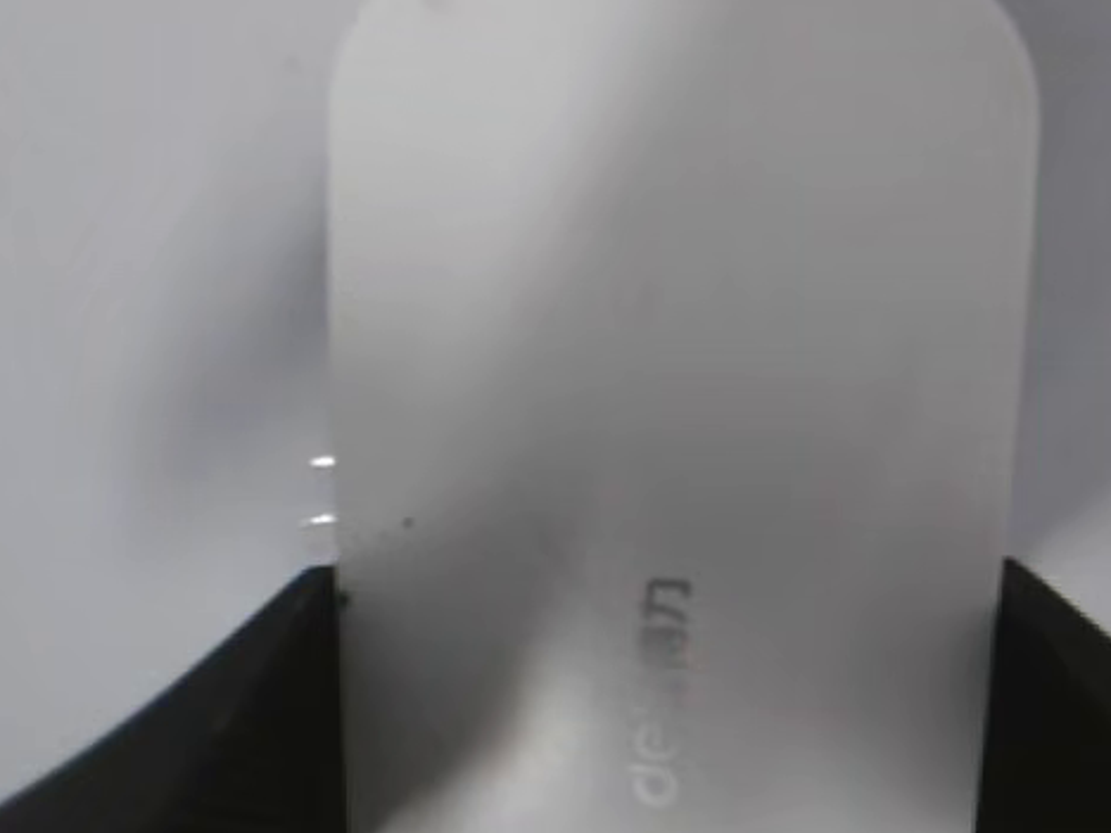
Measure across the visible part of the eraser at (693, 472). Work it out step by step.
Physical size ≈ 6.1 cm
Opposite edges: (335, 472), (1010, 472)
Size in pixels = 1010 − 335 = 675 px
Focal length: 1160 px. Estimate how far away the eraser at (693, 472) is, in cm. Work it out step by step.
Depth = focal length × physical size ÷ size in pixels = 1160 × 6.1 ÷ 675 = 10.5 cm
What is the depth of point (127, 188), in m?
0.141
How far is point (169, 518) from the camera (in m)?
0.152
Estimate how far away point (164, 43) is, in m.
0.137
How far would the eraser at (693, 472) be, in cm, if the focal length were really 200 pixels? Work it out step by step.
Depth = focal length × physical size ÷ size in pixels = 200 × 6.1 ÷ 675 = 1.8 cm
